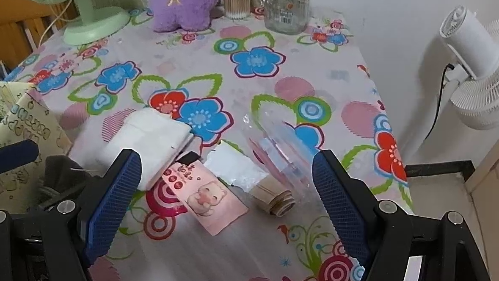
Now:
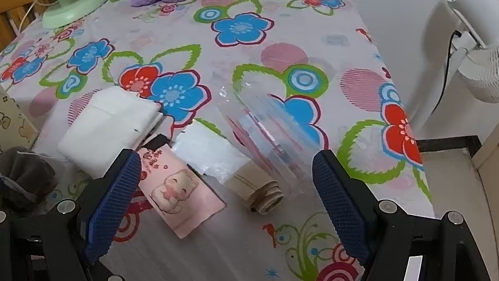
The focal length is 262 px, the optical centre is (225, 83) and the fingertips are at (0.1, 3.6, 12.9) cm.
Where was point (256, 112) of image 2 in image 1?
[273, 136]
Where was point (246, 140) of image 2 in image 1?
[265, 159]
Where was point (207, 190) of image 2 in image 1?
[234, 197]
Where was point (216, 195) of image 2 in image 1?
[241, 202]
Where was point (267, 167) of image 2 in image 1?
[282, 180]
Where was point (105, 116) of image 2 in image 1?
[140, 133]
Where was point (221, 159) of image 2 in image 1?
[246, 173]
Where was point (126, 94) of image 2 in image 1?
[160, 116]
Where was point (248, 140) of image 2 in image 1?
[266, 159]
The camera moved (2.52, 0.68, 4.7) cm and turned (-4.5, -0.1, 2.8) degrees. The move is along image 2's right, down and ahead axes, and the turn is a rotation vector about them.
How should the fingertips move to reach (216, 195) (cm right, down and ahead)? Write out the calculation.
In image 1: (241, 202)
Lens distortion: too large to triangulate
Depth ≈ 17.0 cm
Right of the camera ≈ -0.7 cm
Down from the camera ≈ 7.8 cm
Offset = (right, down, depth) - fingertips = (-0.7, 7.8, 17.0) - (0.1, 3.6, 12.9) = (-0.8, 4.2, 4.1) cm
Is that point where the fingertips would close? no
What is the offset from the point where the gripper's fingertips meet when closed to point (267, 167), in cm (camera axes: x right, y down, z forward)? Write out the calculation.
In image 1: (282, 180)
Lens distortion: too large to triangulate
Depth ≈ 16.9 cm
Right of the camera ≈ 2.8 cm
Down from the camera ≈ 5.6 cm
Offset = (right, down, depth) - fingertips = (2.8, 5.6, 16.9) - (0.1, 3.6, 12.9) = (2.7, 2.0, 4.0) cm
Is that point where the fingertips would close? no
